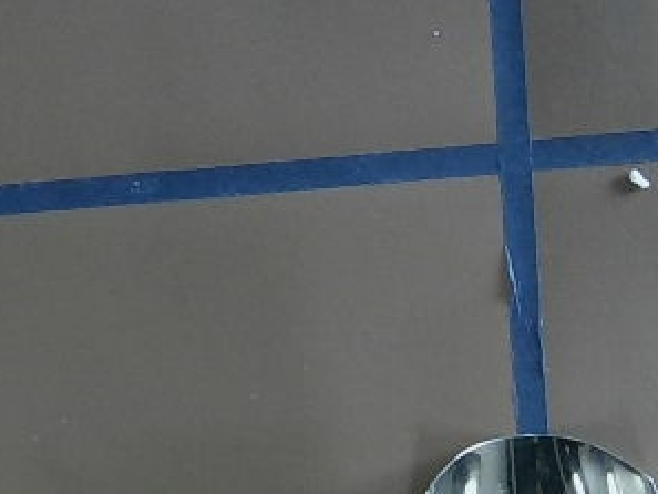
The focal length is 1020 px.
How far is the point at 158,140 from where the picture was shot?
341mm

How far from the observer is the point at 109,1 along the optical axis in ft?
1.134

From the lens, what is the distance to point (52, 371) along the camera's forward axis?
0.338m

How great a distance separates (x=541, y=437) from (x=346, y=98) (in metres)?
0.125

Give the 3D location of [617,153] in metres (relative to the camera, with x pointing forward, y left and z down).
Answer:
(0.326, -0.091, -0.029)

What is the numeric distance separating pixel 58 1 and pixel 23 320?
0.105m

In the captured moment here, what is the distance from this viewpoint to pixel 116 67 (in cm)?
34.4

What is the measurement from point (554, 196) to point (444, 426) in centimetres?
8.2

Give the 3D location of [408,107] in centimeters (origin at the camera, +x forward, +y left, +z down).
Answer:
(33.4, -2.6, -4.4)

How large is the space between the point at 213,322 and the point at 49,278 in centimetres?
5.6

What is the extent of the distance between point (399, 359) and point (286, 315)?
3.9 cm

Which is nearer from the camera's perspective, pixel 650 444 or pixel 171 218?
pixel 650 444

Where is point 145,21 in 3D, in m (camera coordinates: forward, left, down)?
(0.344, 0.060, -0.073)

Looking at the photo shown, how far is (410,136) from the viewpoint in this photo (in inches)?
13.11

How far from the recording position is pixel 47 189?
34.3 centimetres

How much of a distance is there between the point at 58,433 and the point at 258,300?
0.080 meters

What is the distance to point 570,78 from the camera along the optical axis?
1.082 feet

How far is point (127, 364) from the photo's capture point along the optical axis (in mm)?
336

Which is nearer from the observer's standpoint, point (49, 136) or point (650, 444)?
point (650, 444)

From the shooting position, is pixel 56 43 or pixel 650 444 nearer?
pixel 650 444

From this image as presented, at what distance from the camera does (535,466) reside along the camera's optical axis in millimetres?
312
